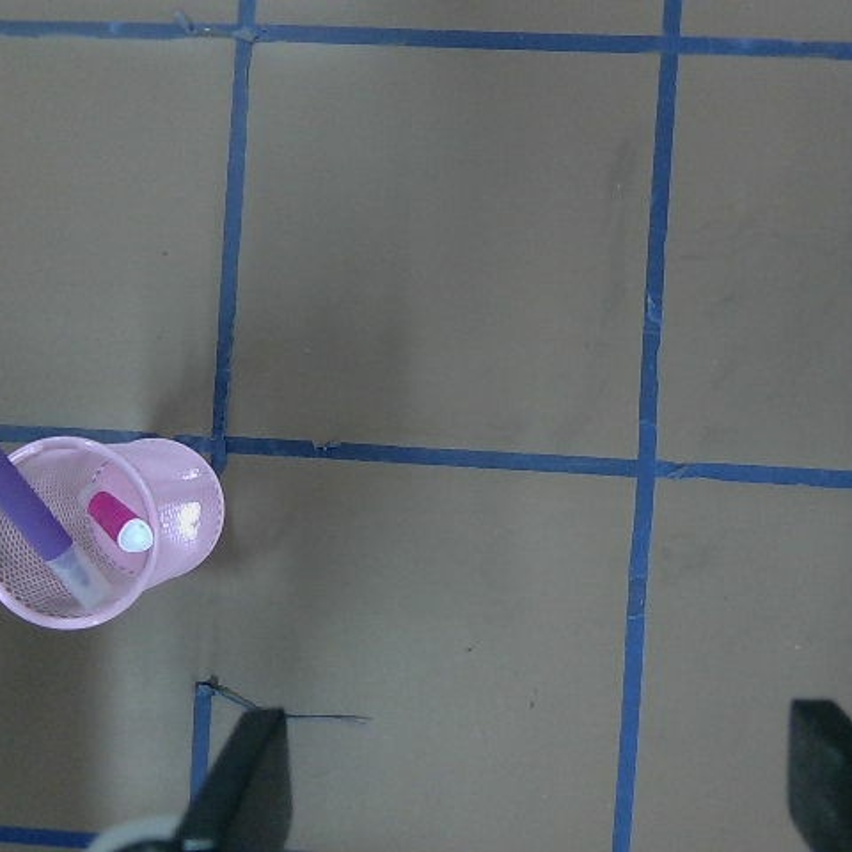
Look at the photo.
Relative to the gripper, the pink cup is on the left.
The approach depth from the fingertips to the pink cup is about 25 centimeters.
